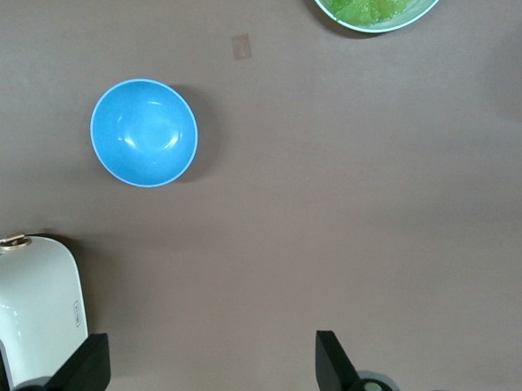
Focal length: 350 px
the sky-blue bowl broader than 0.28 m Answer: No
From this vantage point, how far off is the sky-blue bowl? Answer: 0.478 m
